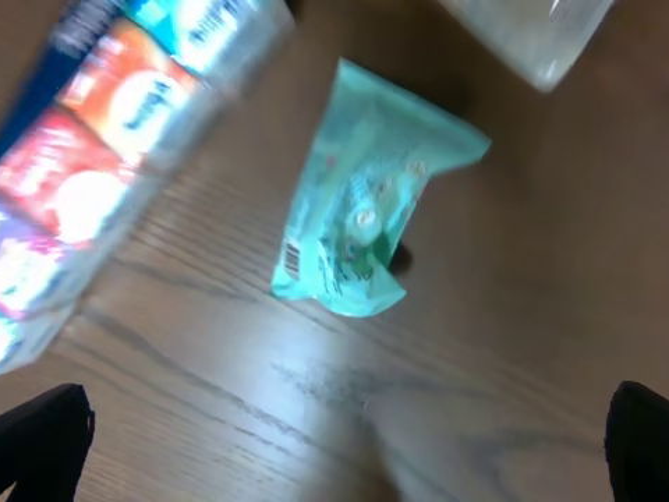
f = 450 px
- the small teal packet at (363, 209) to pixel (413, 318) dist: 80 millimetres
- depth reading for pixel (644, 135): 243 millimetres
- sensor-to-small teal packet at (363, 209) distance: 228 millimetres
- camera proximity pixel (480, 166) vs pixel (89, 102): Pixel (89, 102)
- measured distance pixel (644, 135) to pixel (393, 204): 135 millimetres
- pixel (413, 318) observed depth: 269 millimetres
- distant one of pixel (239, 385), pixel (92, 200): Pixel (239, 385)
